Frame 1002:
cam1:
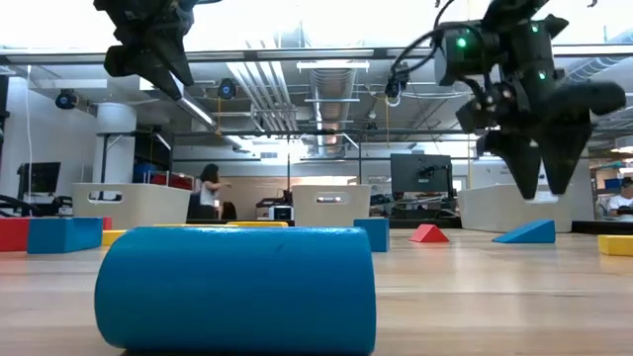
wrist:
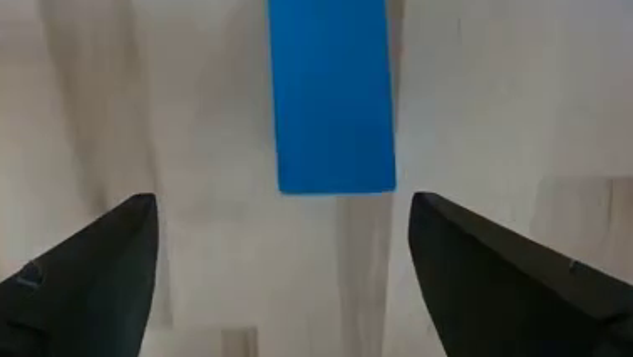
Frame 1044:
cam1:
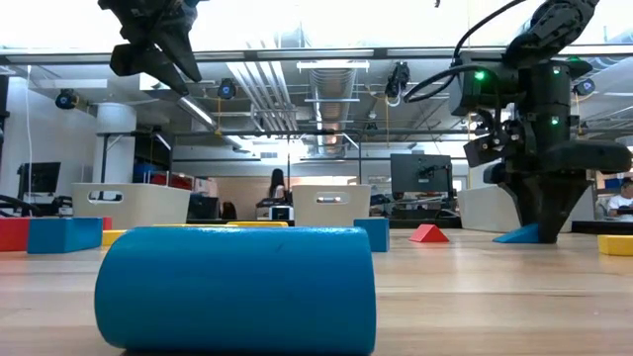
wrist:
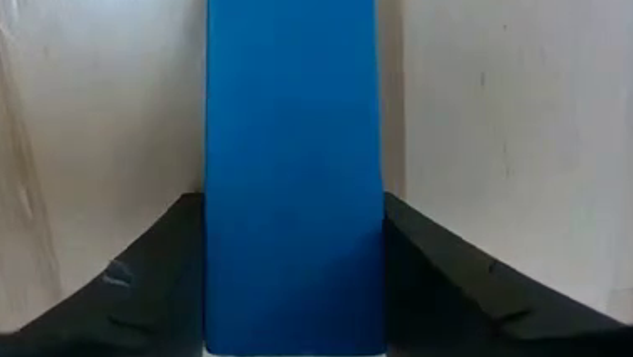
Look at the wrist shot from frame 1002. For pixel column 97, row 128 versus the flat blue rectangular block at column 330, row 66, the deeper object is pixel column 97, row 128.
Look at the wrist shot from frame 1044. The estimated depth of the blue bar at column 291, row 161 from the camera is 9 centimetres.
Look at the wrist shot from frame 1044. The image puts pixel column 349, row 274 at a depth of 9 centimetres.
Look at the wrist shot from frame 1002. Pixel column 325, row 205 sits 17 centimetres from the camera.
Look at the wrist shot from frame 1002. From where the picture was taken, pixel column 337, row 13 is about 13 centimetres away.
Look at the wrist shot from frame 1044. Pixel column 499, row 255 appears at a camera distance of 12 centimetres.
